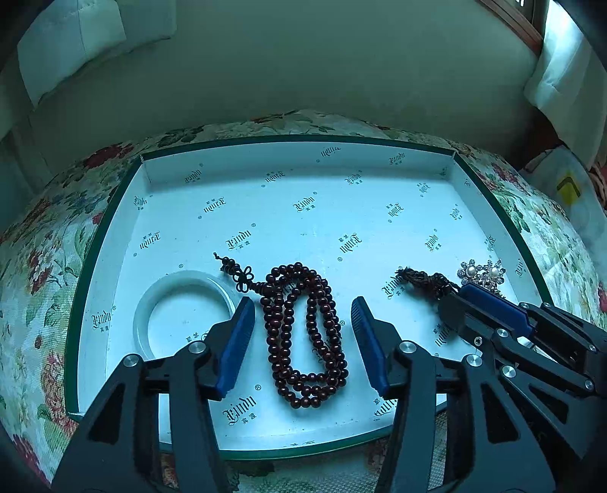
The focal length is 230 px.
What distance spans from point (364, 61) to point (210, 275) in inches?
16.00

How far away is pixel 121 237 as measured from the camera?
138 mm

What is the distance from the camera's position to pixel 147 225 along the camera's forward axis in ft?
0.522

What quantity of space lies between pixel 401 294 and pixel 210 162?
0.185 m

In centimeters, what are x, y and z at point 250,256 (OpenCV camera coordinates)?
(-3.5, 0.8, 15.0)

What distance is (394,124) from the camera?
0.406 meters

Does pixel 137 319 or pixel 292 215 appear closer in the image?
pixel 137 319

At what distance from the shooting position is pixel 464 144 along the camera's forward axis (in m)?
0.369

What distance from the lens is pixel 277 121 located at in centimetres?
28.2

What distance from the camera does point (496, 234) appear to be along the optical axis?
0.552ft

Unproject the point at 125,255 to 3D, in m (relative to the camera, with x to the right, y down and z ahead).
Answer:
(-0.135, 0.008, 0.140)

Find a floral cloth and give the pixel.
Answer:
[45,272]

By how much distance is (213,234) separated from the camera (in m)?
0.159

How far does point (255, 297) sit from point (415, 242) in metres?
0.125

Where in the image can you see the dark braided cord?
(424, 278)

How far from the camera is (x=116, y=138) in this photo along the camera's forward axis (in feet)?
0.931

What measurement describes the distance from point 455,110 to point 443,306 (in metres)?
0.497

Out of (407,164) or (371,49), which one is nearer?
(407,164)

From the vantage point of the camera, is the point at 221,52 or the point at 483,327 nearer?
the point at 483,327
